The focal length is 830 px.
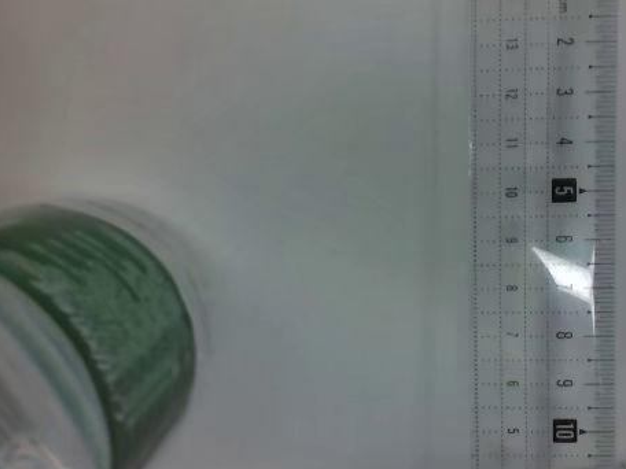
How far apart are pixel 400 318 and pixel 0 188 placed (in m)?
0.097

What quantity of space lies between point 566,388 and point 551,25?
0.081 meters

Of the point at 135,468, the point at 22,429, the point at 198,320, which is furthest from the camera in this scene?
the point at 198,320

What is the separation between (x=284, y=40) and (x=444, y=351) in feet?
0.259

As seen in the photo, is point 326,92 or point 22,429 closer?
point 22,429

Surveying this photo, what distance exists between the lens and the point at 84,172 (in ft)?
0.636

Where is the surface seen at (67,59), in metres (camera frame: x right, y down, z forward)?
(-0.055, -0.039, 0.191)

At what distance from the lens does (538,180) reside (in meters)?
0.184

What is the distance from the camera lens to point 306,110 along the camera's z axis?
0.187 m

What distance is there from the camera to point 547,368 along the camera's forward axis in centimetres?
18.9

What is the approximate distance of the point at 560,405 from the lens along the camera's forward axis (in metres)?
0.190

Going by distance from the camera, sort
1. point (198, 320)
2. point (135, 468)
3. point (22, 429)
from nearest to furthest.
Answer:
1. point (22, 429)
2. point (135, 468)
3. point (198, 320)

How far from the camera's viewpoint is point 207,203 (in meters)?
0.192

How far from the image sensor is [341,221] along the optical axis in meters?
0.190

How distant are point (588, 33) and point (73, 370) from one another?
12.8cm

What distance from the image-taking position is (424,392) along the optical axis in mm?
193

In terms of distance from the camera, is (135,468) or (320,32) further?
(320,32)

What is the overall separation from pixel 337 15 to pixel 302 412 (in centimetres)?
9.1

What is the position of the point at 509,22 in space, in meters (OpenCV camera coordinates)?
(0.043, -0.046, 0.181)

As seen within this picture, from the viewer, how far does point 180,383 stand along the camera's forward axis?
0.157 m

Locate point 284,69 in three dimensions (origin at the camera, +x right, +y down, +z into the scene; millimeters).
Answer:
(-6, -37, 187)

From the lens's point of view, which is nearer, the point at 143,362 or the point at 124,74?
the point at 143,362

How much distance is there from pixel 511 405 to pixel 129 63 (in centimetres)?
11.6
